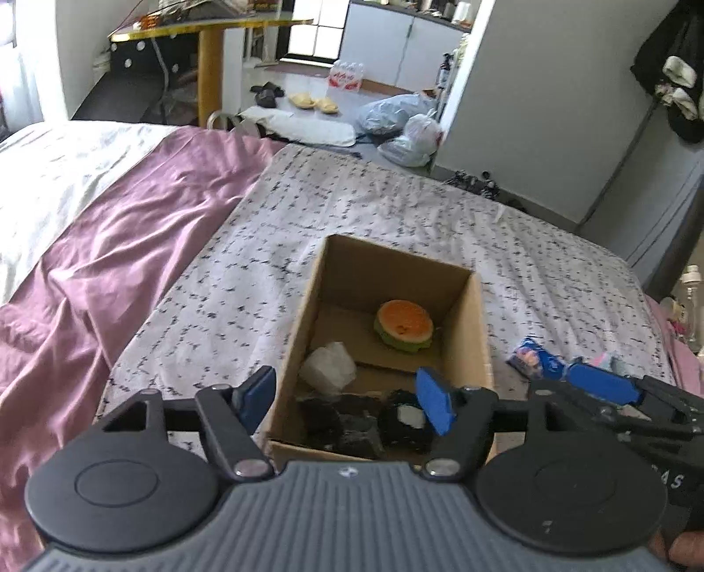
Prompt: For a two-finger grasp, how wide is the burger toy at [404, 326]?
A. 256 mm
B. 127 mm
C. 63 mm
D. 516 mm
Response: C

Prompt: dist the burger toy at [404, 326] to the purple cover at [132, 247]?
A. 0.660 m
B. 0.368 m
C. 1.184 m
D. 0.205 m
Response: B

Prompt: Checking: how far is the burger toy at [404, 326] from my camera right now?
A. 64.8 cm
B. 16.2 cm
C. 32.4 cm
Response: C

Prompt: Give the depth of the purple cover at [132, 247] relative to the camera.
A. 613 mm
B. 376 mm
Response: B

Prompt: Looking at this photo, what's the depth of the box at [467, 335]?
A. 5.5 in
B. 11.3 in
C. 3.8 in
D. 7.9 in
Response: B

